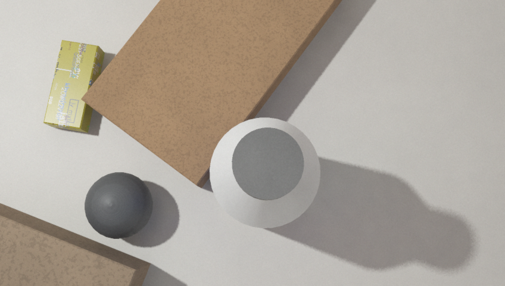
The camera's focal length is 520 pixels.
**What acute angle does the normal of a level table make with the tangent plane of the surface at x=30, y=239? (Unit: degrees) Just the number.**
90

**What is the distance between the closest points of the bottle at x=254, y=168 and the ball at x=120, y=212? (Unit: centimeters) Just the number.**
4

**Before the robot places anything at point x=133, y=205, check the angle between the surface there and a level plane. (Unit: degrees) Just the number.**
37

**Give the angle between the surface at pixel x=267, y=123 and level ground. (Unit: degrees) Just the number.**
63

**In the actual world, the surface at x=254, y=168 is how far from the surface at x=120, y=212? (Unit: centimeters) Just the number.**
13

